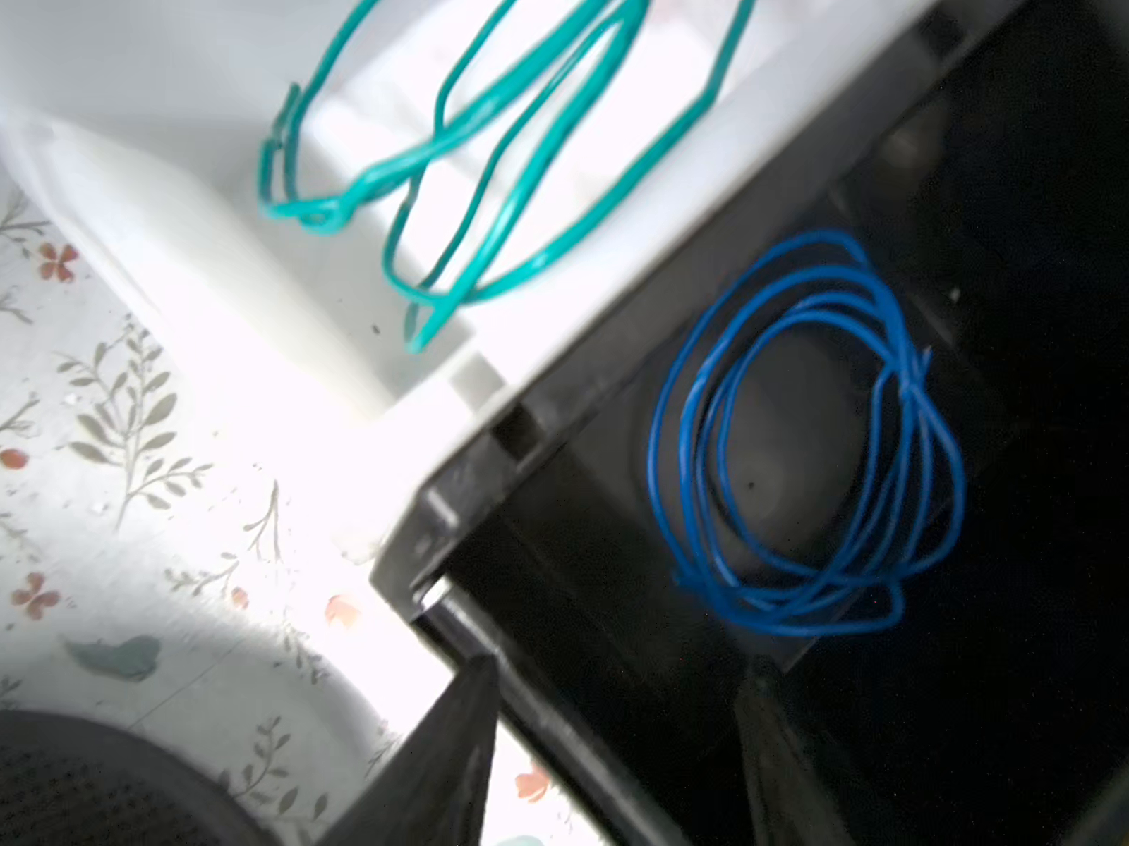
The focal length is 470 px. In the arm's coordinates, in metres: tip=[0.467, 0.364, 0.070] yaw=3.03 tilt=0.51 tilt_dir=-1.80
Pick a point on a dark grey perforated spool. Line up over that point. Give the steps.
Dark grey perforated spool: at (70, 780)
Where the gripper would land: (605, 594)
Offset right in the picture ≈ -0.156 m
Offset up in the picture ≈ -0.048 m
Picture right, in the arm's axes = (cos(yaw), sin(yaw)) = (cos(3.03), sin(3.03)) = (-0.994, 0.111)
Picture up, in the arm's axes = (-sin(yaw), cos(yaw)) = (-0.111, -0.994)
Move = offset right × picture right + offset up × picture up = -0.156 × (-0.994, 0.111) + (-0.048) × (-0.111, -0.994) = (0.160, 0.030) m
New position = tip + move = (0.467, 0.364) + (0.160, 0.030) = (0.627, 0.394) m
Distance to move = √(0.160² + 0.030²) = 0.163 m
Lined up before the move (within 0.02 m)? 0.163 ≥ 0.02, so no
